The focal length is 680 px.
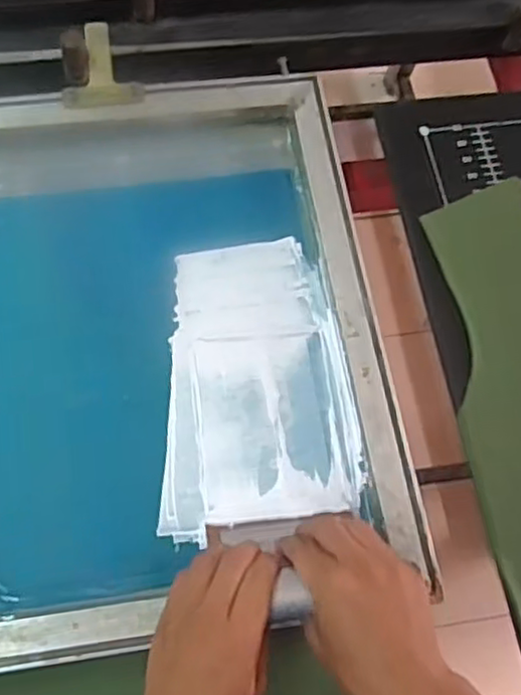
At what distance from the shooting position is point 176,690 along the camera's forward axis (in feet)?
1.40

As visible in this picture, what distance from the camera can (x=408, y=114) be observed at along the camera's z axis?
28.30 inches

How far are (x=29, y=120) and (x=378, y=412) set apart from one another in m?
0.44

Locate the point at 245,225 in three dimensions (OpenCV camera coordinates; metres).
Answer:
(-0.016, -0.121, 0.668)

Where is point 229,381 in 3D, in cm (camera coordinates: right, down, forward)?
(-3.0, 3.0, 61.4)

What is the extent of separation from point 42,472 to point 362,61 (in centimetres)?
54.4

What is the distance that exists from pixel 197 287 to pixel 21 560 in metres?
0.28

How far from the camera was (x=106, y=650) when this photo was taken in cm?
51.8

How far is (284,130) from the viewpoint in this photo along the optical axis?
2.283ft

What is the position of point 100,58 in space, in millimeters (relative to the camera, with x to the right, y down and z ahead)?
(-163, -292, 662)

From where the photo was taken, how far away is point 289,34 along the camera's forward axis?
0.73 m

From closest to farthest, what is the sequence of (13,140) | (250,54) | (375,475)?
1. (375,475)
2. (13,140)
3. (250,54)

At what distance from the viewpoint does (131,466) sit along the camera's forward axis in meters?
0.59

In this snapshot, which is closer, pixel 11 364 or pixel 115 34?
pixel 11 364

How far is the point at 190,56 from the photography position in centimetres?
73.1

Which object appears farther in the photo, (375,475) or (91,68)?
(91,68)

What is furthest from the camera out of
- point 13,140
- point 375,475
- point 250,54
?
point 250,54

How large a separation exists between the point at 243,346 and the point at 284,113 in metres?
0.25

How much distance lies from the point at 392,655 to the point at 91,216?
1.493 feet

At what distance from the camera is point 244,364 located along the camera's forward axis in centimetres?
62.1

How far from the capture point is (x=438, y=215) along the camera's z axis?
69.5 centimetres

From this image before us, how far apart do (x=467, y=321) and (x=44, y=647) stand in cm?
46.6

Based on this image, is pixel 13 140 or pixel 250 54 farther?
pixel 250 54
